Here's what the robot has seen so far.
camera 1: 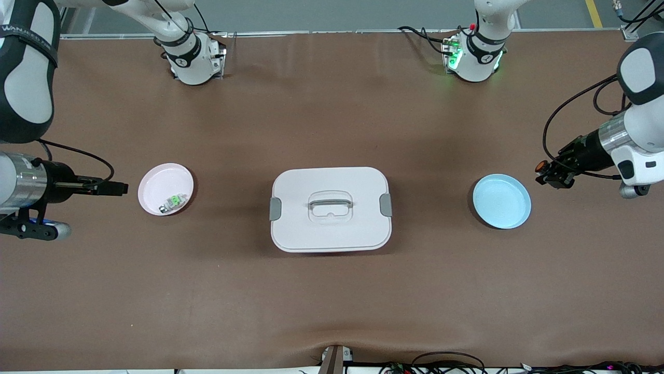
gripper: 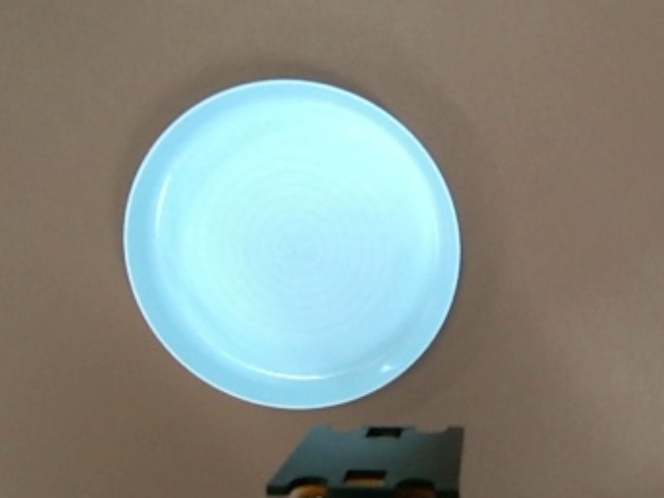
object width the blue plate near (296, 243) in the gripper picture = 186 millimeters
